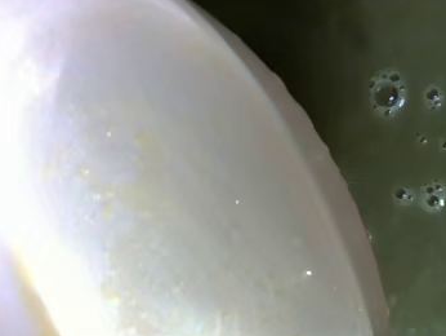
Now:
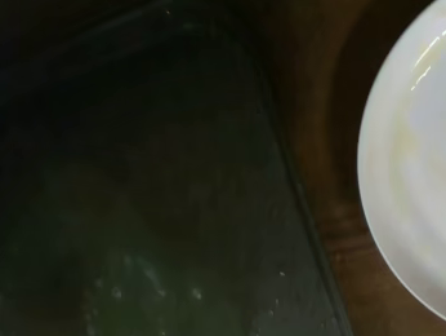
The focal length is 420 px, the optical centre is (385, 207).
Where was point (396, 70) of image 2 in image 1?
out of view
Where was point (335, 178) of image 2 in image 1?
out of view
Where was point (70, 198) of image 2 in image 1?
out of view
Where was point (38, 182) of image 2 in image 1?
out of view
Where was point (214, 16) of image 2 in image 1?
out of view
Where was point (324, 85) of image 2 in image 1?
out of view
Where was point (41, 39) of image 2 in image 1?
out of view
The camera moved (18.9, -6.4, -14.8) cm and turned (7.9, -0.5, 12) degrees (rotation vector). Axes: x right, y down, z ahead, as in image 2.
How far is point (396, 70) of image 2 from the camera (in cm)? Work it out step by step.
Same point in image 1: out of view, so can't triangulate
Depth ~ 19.9 cm
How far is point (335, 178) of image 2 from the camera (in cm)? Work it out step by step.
Same point in image 1: out of view, so can't triangulate
Depth ~ 24.4 cm
